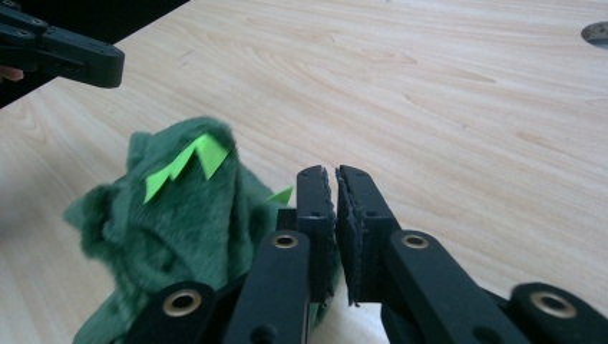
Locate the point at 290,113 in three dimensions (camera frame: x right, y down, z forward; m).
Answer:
(-0.012, -0.053, 0.285)

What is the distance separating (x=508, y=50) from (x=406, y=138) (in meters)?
0.146

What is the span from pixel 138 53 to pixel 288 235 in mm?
458

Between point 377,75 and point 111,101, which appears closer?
point 377,75

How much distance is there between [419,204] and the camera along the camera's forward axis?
203 millimetres

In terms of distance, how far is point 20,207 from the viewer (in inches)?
10.82

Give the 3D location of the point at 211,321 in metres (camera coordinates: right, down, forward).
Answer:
(-0.016, 0.026, 0.053)

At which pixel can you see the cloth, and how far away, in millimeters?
(178, 215), 101 millimeters

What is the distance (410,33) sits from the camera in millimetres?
335

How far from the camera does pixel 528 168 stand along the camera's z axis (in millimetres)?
205

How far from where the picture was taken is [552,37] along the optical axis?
0.286 meters

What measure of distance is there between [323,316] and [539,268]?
0.119 m

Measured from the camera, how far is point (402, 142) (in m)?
0.239

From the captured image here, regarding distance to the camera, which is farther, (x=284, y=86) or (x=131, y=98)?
(x=131, y=98)

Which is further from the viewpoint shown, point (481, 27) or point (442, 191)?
point (481, 27)

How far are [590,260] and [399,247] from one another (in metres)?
0.166

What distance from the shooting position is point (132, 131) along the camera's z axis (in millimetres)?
315

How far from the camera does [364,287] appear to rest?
0.255 feet
